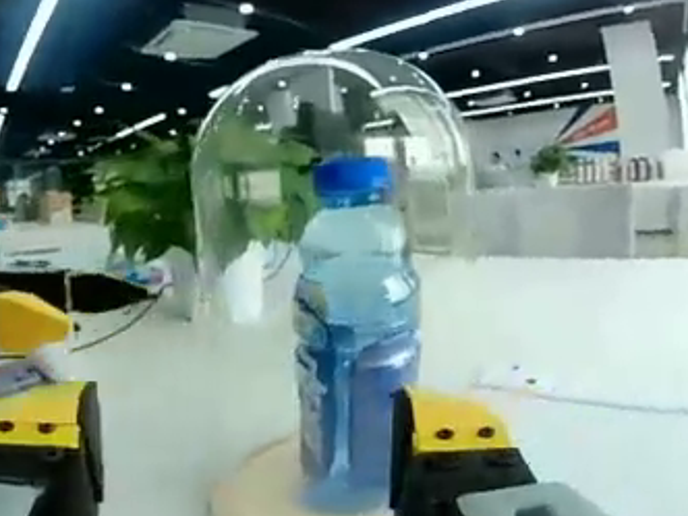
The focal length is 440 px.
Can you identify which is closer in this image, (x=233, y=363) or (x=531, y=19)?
(x=233, y=363)

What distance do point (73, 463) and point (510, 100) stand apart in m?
5.912

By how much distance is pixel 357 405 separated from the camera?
223 millimetres

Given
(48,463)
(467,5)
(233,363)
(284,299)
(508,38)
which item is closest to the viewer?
(48,463)

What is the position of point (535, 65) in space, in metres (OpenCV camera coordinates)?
(2.506, -2.212, 4.706)

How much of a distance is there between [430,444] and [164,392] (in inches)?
16.38

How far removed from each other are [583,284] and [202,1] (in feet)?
12.566

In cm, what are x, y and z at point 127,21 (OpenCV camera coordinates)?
(-200.9, -223.2, 333.4)

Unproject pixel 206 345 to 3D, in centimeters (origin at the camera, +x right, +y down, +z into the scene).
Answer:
(-18.5, 12.6, 58.1)

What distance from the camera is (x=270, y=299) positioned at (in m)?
0.820

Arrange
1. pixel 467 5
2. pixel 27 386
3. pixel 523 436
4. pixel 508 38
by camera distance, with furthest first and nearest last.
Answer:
pixel 508 38 → pixel 467 5 → pixel 27 386 → pixel 523 436

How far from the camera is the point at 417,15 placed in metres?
3.807

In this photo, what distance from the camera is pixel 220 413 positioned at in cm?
39.7

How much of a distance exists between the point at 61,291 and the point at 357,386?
0.642 feet

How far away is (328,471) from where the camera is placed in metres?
0.244

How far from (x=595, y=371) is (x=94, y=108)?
5.616 metres

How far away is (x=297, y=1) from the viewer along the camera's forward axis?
3467 mm

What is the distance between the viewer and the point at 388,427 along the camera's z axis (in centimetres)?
23.1

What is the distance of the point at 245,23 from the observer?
3.715 metres

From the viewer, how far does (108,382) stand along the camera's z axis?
44.1 cm

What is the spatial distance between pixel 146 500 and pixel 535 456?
28.5 centimetres

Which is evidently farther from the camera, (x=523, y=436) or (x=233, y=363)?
(x=233, y=363)
